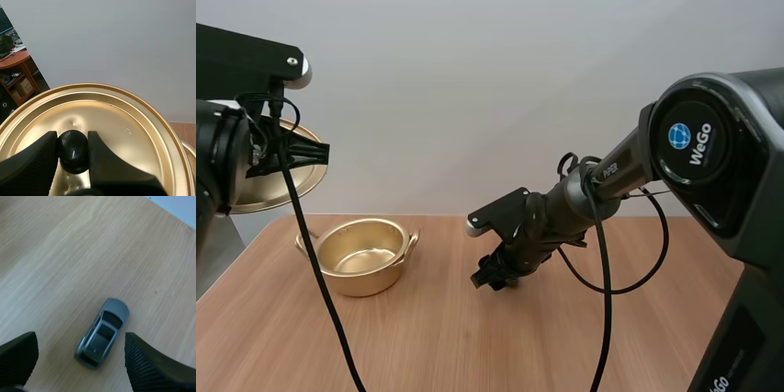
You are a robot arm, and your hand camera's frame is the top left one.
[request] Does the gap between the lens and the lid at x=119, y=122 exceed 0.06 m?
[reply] Yep.
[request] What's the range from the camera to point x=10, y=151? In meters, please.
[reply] 0.146 m.
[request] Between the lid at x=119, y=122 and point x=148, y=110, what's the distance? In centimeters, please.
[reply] 3.0 cm.
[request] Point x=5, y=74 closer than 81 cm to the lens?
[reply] Nope.
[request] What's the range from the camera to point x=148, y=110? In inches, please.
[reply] 5.9 in.
